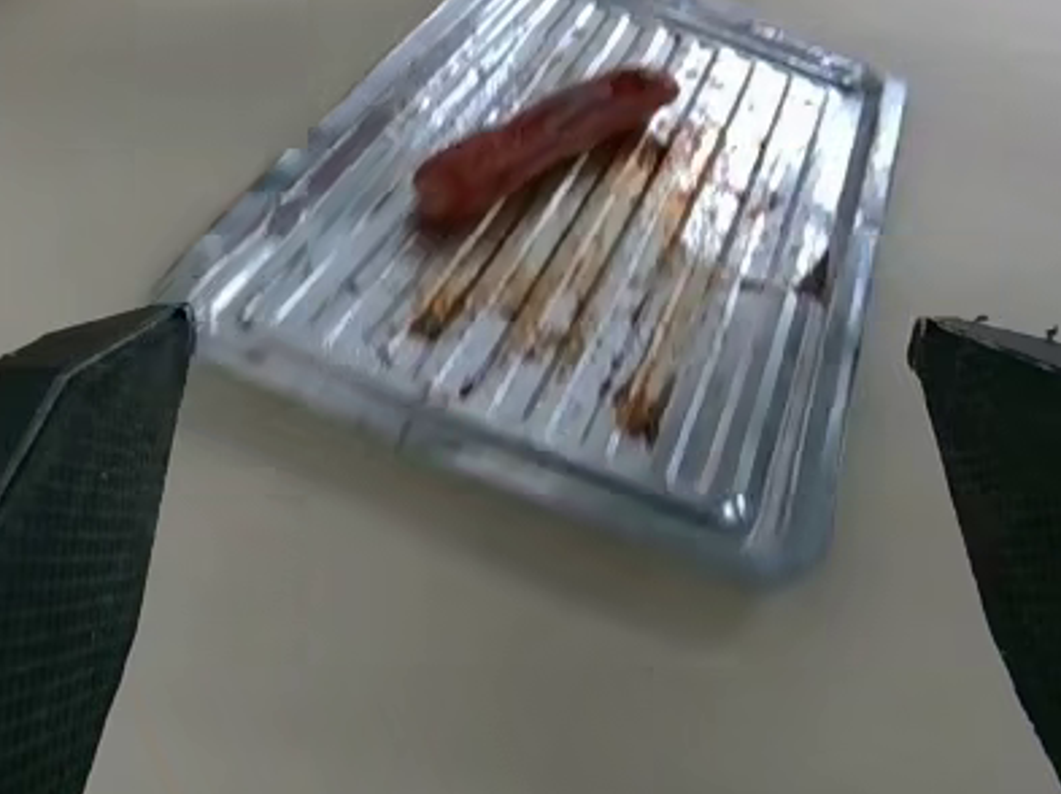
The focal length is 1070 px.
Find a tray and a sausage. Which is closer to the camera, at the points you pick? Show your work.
Tray: pixel (627, 352), depth ≈ 25.4 cm
Sausage: pixel (484, 168), depth ≈ 28.3 cm
Comparison: 25.4 < 28.3
Answer: tray
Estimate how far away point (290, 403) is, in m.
0.226
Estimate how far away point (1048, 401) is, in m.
0.082
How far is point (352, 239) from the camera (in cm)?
26.8
